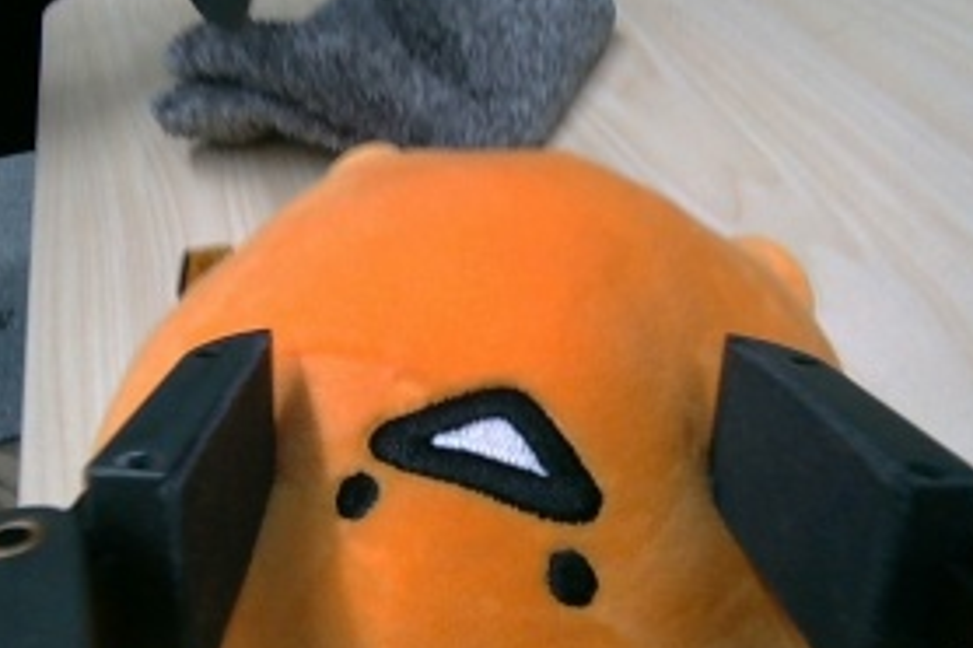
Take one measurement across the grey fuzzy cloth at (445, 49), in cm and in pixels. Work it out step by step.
Actual span ≈ 16.7 cm
Edges: (168, 55), (602, 47)
Apparent span = √((602 - 168)² + (55 - 47)²) = 434 px
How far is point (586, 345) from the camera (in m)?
0.097
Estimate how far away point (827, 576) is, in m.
0.073
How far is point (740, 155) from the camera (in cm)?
26.6
